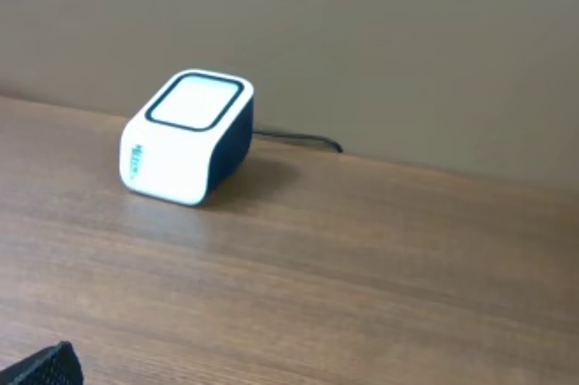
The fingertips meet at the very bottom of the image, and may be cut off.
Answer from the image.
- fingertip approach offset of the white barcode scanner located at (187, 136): 38.8 centimetres.
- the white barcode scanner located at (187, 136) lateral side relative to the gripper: Left.
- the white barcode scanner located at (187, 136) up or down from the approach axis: Down.
